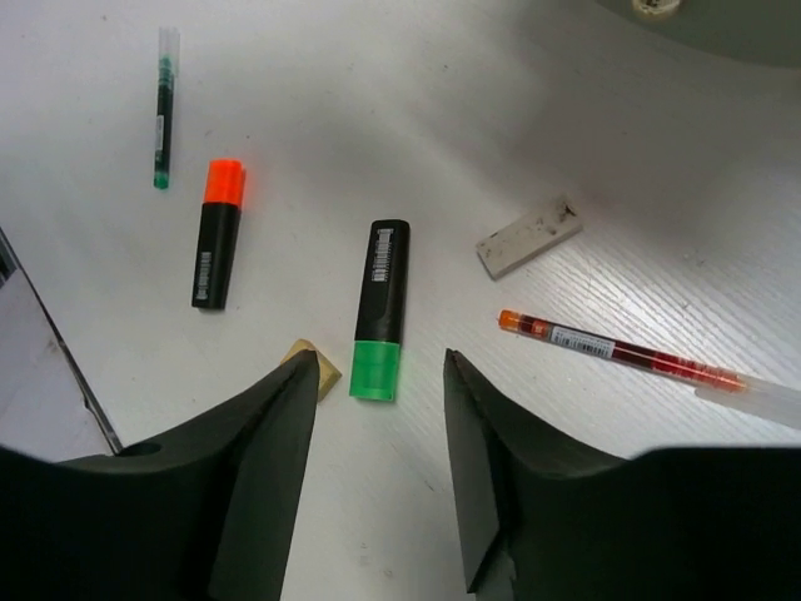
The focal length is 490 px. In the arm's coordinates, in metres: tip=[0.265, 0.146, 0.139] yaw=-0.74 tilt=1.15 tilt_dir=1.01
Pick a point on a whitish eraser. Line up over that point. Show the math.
Whitish eraser: at (552, 222)
Where the gripper would land: (472, 389)
Offset right in the image: about 0.047 m
Offset up in the image: about 0.084 m
Image right, in the arm's axes = (cos(yaw), sin(yaw)) = (cos(-0.74), sin(-0.74)) = (0.738, -0.674)
Image up, in the arm's axes = (-sin(yaw), cos(yaw)) = (0.674, 0.738)
Move = offset right * image right + offset up * image up = 0.047 * (0.738, -0.674) + 0.084 * (0.674, 0.738) = (0.091, 0.030) m
Target = tip + move = (0.265, 0.146) + (0.091, 0.030) = (0.356, 0.176) m
Length of the move = sqrt(0.091^2 + 0.030^2) = 0.096 m
Lined up already (within 0.02 m)? 0.096 >= 0.02, so no
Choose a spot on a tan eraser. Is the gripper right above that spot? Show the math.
Tan eraser: at (329, 374)
Where the gripper would land: (472, 389)
Offset right in the image: about -0.082 m
Offset up in the image: about 0.009 m
Image right, in the arm's axes = (cos(yaw), sin(yaw)) = (cos(-0.74), sin(-0.74)) = (0.738, -0.674)
Image up, in the arm's axes = (-sin(yaw), cos(yaw)) = (0.674, 0.738)
Move = offset right * image right + offset up * image up = -0.082 * (0.738, -0.674) + 0.009 * (0.674, 0.738) = (-0.054, 0.062) m
Target = tip + move = (0.265, 0.146) + (-0.054, 0.062) = (0.211, 0.208) m
Length of the move = sqrt((-0.054)^2 + 0.062^2) = 0.082 m
Lined up (within 0.02 m)? 0.082 >= 0.02, so no
